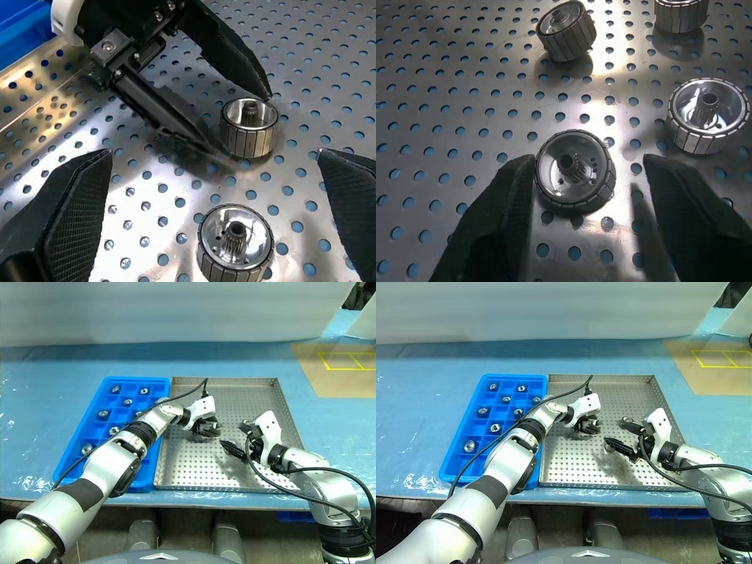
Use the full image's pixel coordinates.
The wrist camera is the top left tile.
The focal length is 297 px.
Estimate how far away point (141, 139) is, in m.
0.218
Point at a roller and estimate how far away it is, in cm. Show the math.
Pixel: (236, 247)
Endpoints: (197, 235), (269, 262)
Apparent size = √((269 − 197)² + (262 − 235)²) = 77 px
True size ≈ 3.4 cm
Distance = focal length × true size / apparent size = 297 × 3.4 / 77 = 13.1 cm
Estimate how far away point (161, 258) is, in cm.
16.7
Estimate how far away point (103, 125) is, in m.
0.232
